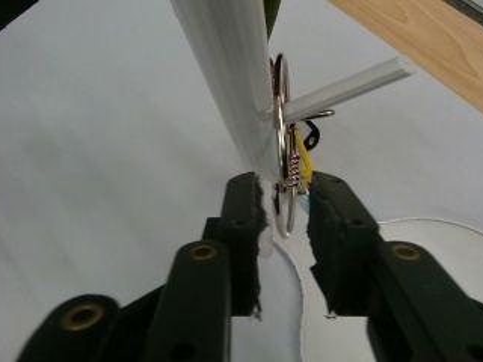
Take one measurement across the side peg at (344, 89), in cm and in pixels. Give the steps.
Actual size ≈ 4.2 cm
Edges: (285, 115), (411, 62)
Size in pixels = √((411 − 285)² + (115 − 62)²) = 137 px
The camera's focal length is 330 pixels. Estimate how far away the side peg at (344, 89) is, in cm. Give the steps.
Depth = focal length × actual size ÷ size in pixels = 330 × 4.2 ÷ 137 = 10.1 cm
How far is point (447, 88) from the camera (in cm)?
26.8
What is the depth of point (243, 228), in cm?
7.7
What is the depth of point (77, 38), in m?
0.334
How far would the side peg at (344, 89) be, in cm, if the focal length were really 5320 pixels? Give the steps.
Depth = focal length × actual size ÷ size in pixels = 5320 × 4.2 ÷ 137 = 163.1 cm
